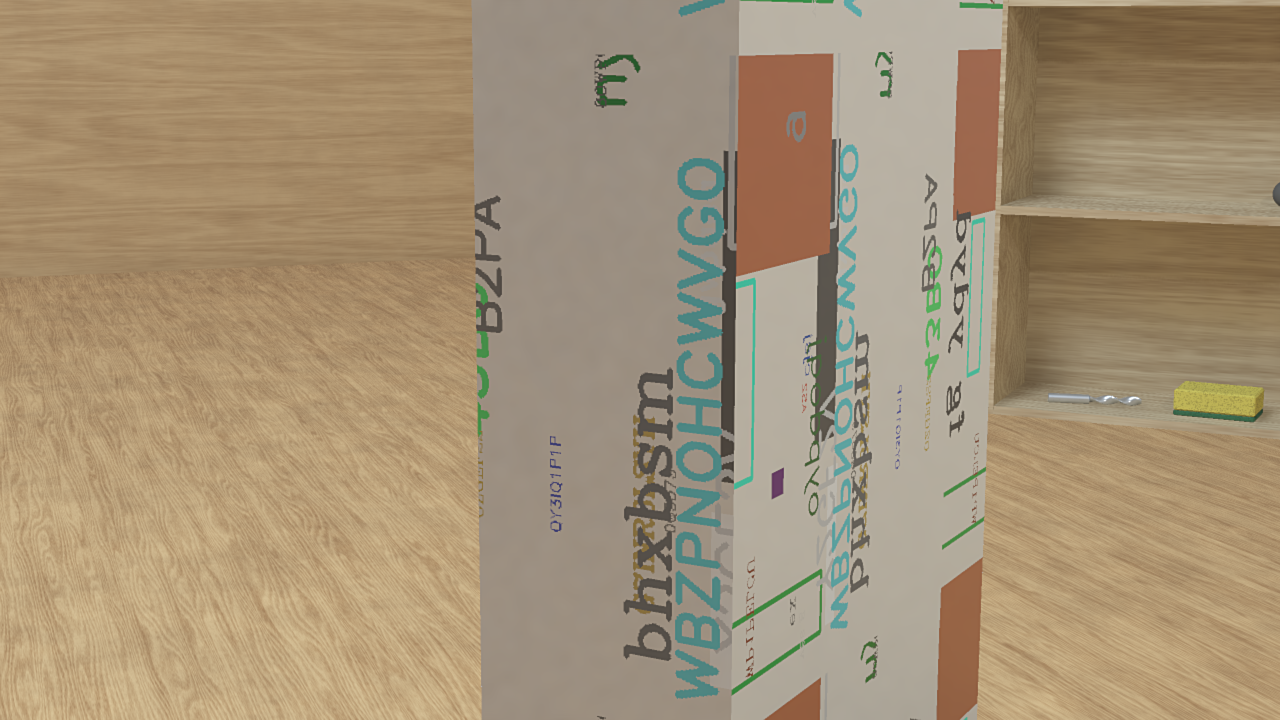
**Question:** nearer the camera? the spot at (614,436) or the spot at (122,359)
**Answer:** spot at (614,436)

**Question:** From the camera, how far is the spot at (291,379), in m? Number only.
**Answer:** 2.41

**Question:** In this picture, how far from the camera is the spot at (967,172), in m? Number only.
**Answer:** 0.30

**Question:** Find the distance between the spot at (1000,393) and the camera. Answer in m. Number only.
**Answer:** 2.23

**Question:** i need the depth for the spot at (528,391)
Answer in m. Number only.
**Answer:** 0.24

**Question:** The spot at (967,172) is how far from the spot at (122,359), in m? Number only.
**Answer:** 2.38

